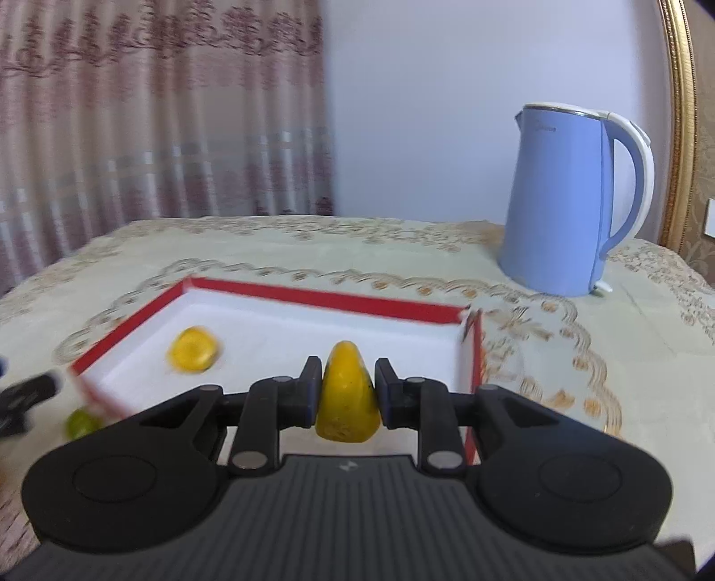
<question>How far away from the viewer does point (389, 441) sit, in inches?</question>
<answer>About 7.2 in.</answer>
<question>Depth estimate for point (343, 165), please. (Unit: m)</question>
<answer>The depth is 1.330 m.</answer>
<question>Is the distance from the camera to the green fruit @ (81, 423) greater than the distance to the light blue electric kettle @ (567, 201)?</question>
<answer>no</answer>
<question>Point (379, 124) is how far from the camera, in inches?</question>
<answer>Close to 45.6 in.</answer>
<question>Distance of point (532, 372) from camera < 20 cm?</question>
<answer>no</answer>
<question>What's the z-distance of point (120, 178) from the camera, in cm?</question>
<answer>83.1 cm from the camera.</answer>
